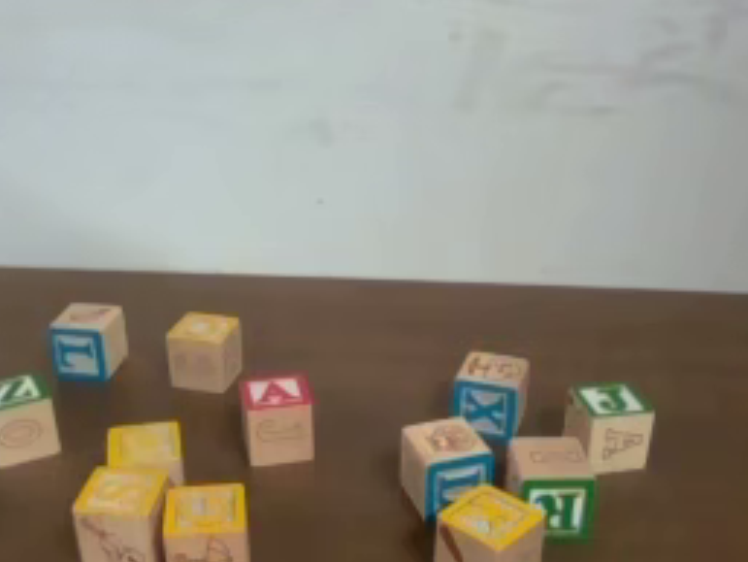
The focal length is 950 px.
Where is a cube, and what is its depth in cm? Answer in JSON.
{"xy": [202, 525], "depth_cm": 35.5}
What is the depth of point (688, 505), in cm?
41.3
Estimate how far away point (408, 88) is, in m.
0.570
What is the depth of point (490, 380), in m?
0.452
